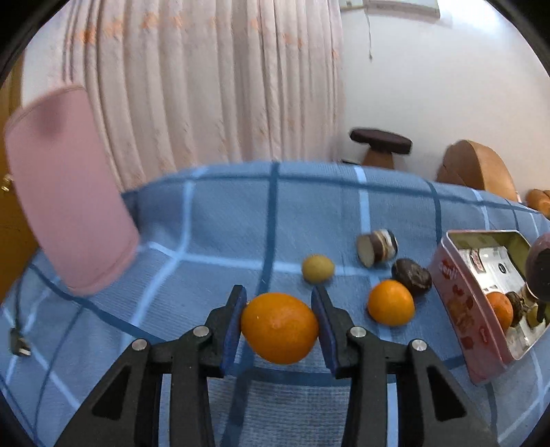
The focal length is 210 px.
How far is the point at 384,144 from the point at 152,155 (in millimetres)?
1750

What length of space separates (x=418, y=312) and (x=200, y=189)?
0.876ft

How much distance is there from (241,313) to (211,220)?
15.5cm

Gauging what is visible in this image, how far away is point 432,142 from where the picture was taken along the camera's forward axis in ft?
5.440

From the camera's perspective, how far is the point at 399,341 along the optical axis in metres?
0.132

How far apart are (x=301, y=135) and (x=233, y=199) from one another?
158.1cm

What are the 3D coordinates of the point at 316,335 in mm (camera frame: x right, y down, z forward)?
(19, 47, 93)

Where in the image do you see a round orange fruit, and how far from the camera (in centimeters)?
[279, 328], 8.7 centimeters

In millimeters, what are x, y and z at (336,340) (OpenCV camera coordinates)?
(23, 39, 71)

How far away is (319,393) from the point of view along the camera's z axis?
11.0 cm

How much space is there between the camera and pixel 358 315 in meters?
0.156

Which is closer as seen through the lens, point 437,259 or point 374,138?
point 437,259

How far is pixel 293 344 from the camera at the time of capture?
8.6 cm

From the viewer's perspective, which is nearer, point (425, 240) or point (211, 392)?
point (211, 392)

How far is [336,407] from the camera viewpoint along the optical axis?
0.100 metres

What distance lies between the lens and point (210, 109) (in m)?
0.876

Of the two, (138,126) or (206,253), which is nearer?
(206,253)

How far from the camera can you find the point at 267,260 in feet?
0.688

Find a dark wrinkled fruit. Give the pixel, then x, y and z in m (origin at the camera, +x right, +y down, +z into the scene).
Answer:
(411, 277), at (0.112, 0.033, 0.147)
